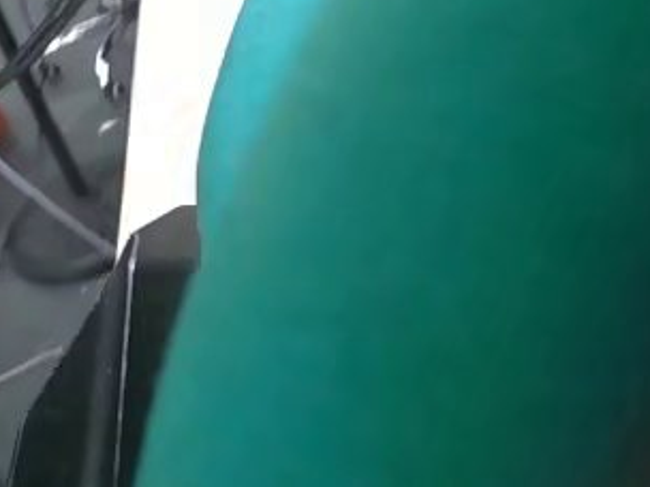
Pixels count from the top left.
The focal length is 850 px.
Q: how far past point column 388, row 376 is point column 155, row 73, depth-wise
Give it in cm. Leave out the unit.
A: 41.3
Q: I'd like the distance from the camera to point column 601, row 139. Give it in cm. Leave out the unit.
A: 5.8
Q: depth of point column 311, row 3
Give it in cm. Leave out the unit.
A: 6.4
Q: What's the distance from my viewpoint to point column 219, row 304 (cm)? Leave out the unit.
A: 6.4
Q: I'd like to know the distance between point column 601, row 139 and point column 155, row 73. Give it in cm. Leave out the unit.
A: 43.7
Q: does point column 548, row 189 exceed 10 cm in distance from the camera
(yes/no)
A: no
Q: Depth reading at point column 300, row 238 (cm)? Leave out the unit.
A: 6.1
